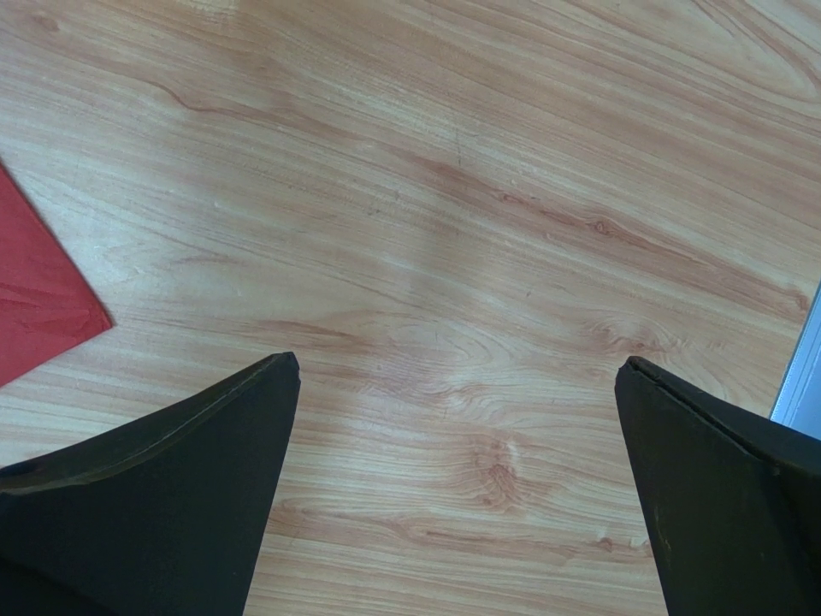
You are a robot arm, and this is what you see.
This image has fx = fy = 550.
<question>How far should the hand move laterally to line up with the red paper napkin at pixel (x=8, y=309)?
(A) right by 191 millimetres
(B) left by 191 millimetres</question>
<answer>B</answer>
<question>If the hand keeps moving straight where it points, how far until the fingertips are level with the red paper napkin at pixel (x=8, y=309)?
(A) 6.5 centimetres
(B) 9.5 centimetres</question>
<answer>A</answer>
